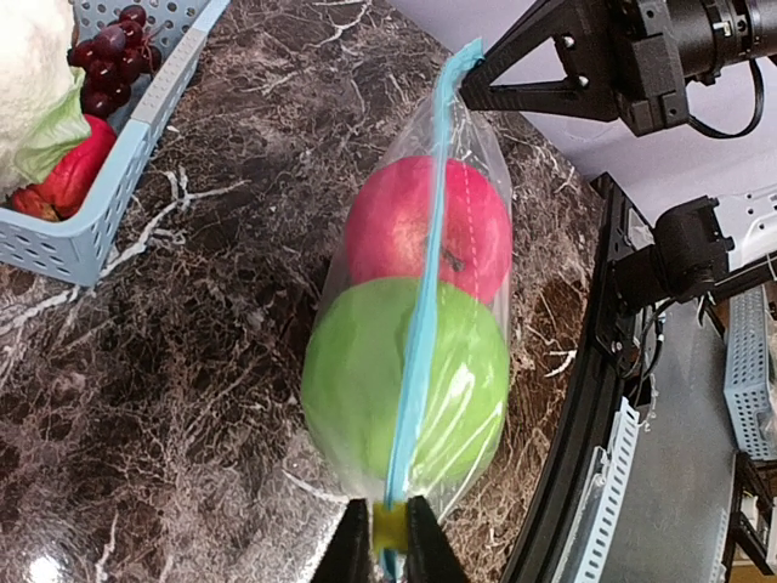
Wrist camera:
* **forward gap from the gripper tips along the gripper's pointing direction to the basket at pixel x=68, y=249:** 7.6 centimetres
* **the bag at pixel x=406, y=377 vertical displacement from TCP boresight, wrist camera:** 2.7 centimetres up
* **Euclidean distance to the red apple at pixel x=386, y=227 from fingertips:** 10.0 centimetres
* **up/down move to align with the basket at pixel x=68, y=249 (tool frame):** 4.5 centimetres up
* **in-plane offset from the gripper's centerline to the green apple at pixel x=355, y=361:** 0.9 centimetres to the left, 2.0 centimetres up
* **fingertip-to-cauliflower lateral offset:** 11.2 centimetres to the left
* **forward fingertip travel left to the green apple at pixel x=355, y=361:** 3.9 centimetres
